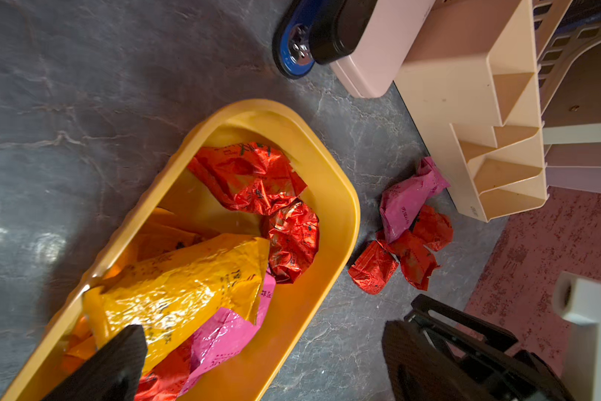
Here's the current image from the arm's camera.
Q: how far are the fingertips from the shallow mustard-yellow plastic storage box @ column 229, row 392, in centimeters?

16.9 cm

